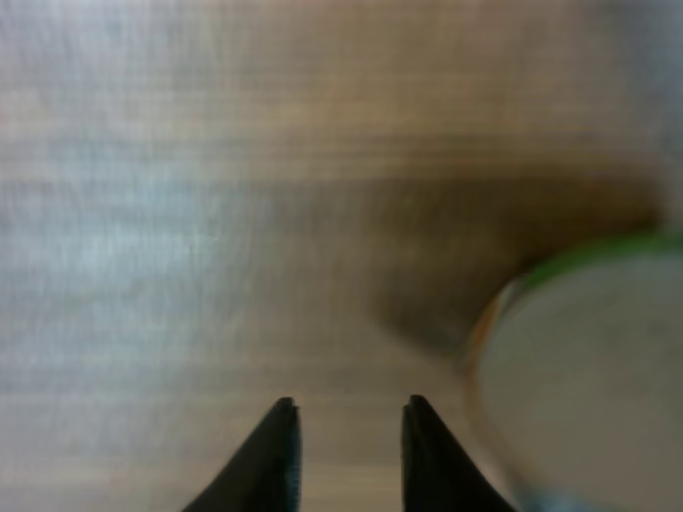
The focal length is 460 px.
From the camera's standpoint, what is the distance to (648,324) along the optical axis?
0.114 m

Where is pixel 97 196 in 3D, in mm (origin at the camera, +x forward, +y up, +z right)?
(107, 14, -56)

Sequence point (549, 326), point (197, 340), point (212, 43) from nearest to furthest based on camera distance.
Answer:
point (212, 43), point (549, 326), point (197, 340)

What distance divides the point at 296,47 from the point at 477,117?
3.7 centimetres

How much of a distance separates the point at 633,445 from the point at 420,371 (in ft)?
0.207

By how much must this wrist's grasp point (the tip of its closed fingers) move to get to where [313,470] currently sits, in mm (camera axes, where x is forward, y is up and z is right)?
(90, -52, -13)

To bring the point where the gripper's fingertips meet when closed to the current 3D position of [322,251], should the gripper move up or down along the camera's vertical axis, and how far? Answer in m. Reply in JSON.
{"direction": "up", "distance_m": 0.035}

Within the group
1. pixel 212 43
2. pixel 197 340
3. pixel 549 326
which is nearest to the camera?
pixel 212 43

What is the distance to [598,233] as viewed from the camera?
0.351 feet

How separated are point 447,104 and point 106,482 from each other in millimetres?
208

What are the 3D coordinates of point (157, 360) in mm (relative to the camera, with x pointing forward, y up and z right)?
(144, -32, -57)

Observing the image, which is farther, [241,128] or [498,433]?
[498,433]

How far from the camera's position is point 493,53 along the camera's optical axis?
83 mm

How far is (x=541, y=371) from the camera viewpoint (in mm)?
122

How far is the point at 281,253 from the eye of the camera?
115 mm

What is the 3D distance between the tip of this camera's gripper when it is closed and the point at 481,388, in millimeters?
49

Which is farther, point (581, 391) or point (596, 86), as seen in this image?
point (581, 391)

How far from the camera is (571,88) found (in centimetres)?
8.7

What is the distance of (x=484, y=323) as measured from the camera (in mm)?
125

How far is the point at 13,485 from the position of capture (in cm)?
20.5

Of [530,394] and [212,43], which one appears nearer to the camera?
[212,43]

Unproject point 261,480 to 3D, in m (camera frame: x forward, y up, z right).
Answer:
(0.063, -0.030, -0.011)

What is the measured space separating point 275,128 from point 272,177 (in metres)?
0.011

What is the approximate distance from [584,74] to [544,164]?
0.019m

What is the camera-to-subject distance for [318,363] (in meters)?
0.142

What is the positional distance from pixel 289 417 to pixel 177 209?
56 millimetres

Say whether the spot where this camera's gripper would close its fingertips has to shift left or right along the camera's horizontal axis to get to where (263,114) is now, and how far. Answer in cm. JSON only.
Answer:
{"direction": "left", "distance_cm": 1.7}
